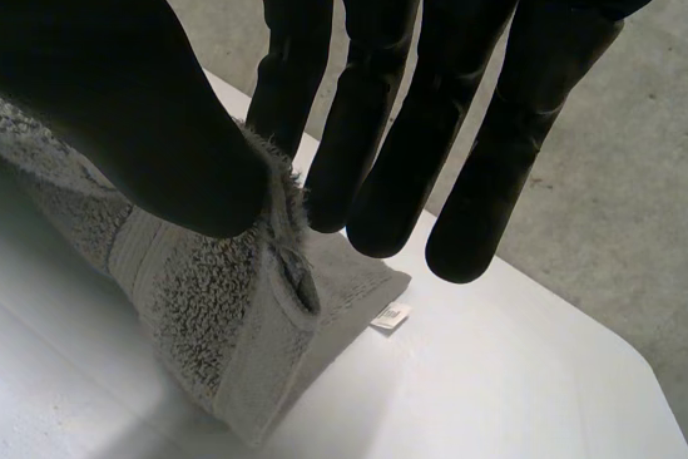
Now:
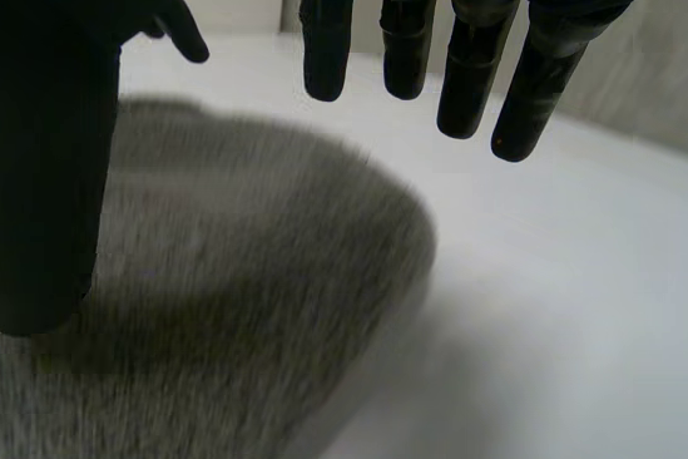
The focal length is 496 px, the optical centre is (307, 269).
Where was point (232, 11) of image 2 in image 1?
out of view
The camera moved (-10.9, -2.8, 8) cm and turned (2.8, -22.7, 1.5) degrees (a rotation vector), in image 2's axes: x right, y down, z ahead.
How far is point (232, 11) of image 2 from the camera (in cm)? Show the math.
Same point in image 1: out of view, so can't triangulate
Depth by eye ≈ 88.3 cm
